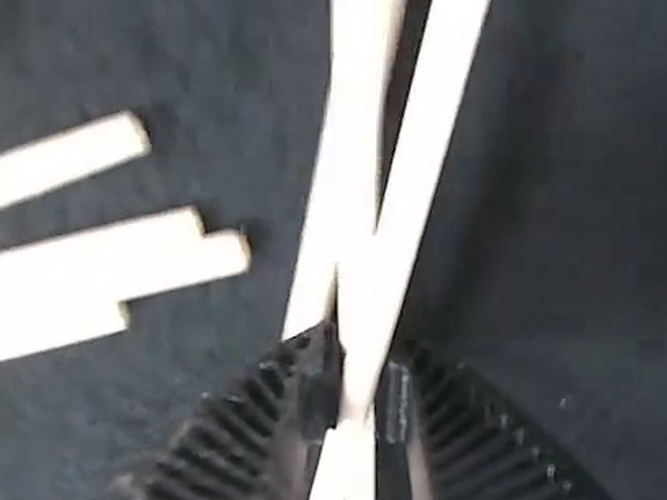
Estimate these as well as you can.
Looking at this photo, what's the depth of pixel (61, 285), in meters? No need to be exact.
Its depth is about 0.13 m.
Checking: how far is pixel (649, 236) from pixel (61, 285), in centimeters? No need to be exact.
Estimated: 10 cm.
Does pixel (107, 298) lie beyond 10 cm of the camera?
yes
